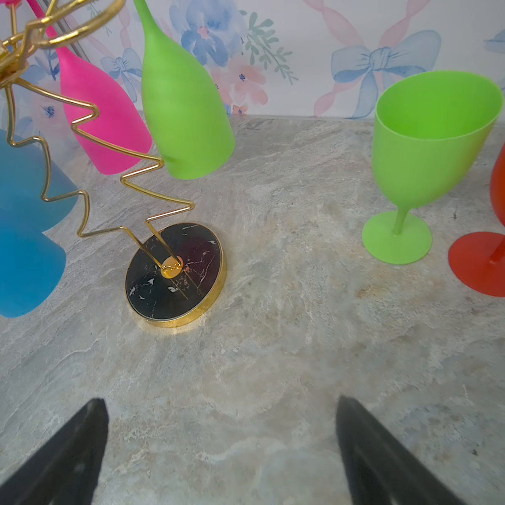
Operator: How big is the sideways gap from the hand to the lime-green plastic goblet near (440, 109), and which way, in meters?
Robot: Best guess: 0.198 meters right.
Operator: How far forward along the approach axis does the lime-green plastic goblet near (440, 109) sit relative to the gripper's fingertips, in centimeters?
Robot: Something like 21.3 centimeters.
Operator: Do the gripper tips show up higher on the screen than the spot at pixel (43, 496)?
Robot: Yes.
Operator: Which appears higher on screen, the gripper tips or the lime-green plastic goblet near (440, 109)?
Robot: In the shot, the lime-green plastic goblet near (440, 109) appears higher than the gripper tips.
